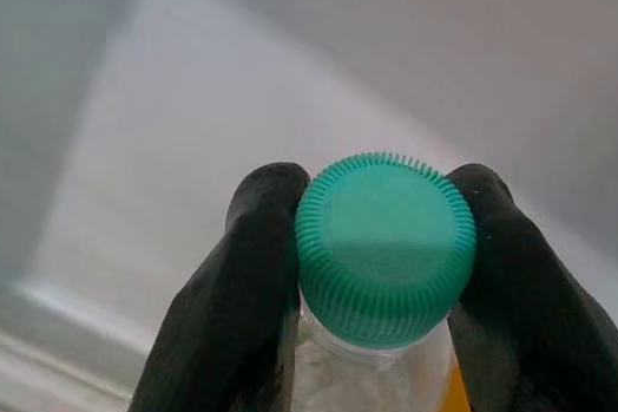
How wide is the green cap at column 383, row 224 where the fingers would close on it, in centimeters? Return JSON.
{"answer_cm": 2.8}

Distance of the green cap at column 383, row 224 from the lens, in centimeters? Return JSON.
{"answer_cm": 7.8}

